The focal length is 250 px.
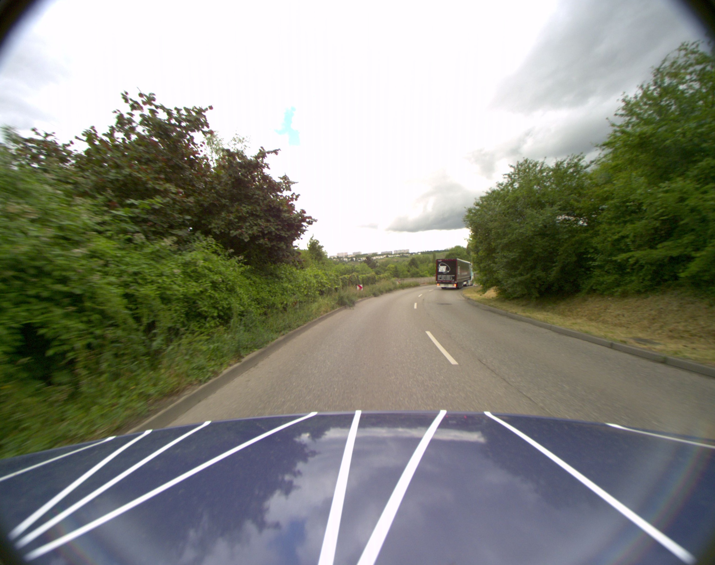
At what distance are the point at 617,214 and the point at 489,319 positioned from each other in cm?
516

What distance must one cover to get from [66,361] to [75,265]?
1.11 m

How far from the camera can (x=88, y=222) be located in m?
3.90

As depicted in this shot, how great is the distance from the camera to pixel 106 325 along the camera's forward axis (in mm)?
2708

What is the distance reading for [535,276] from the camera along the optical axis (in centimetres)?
999

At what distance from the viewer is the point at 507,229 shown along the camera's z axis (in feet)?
33.9

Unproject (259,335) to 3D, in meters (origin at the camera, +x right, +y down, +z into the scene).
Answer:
(-2.36, 1.18, 5.98)

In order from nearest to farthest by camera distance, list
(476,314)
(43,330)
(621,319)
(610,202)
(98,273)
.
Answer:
(43,330), (98,273), (621,319), (610,202), (476,314)

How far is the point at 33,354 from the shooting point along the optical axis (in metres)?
2.36

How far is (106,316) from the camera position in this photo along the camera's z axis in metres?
2.80

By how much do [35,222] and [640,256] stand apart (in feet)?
41.0

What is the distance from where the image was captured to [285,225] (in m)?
7.32

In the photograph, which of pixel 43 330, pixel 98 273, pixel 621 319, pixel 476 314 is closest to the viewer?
pixel 43 330

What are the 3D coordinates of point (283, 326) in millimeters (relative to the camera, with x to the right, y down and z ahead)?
(-2163, 1187, 7248)

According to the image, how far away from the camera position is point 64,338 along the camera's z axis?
2661 millimetres

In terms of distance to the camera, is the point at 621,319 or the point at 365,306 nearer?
the point at 621,319

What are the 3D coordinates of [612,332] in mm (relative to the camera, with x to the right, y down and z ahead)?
(6727, 1261, 6666)

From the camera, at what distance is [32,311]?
2.45m

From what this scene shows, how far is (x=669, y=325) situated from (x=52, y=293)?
11117mm

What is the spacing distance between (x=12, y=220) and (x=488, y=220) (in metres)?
13.7

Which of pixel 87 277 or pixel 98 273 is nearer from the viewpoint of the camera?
pixel 87 277

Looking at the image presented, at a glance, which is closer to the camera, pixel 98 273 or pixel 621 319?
pixel 98 273

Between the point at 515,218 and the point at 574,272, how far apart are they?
10.9 ft
